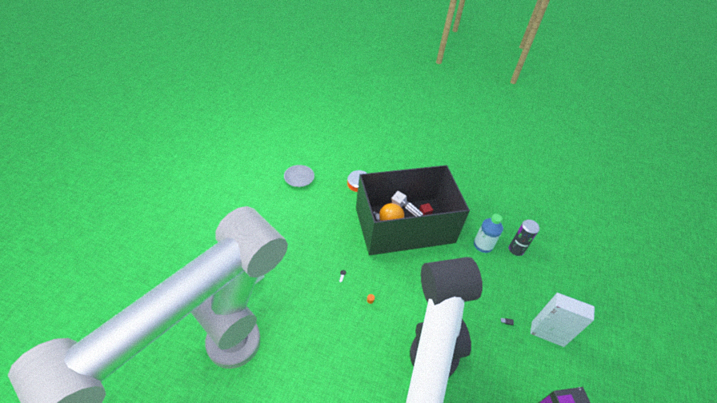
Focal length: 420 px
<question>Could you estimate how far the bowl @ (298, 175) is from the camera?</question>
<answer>~1.55 m</answer>
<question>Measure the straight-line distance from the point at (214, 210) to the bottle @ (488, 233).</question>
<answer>~0.90 m</answer>
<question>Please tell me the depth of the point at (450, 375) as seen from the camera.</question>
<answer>~1.10 m</answer>
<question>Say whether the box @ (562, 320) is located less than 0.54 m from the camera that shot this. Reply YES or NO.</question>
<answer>NO</answer>
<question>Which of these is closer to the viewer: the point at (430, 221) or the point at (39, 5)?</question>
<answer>the point at (430, 221)</answer>
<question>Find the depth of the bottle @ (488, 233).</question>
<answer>~1.31 m</answer>
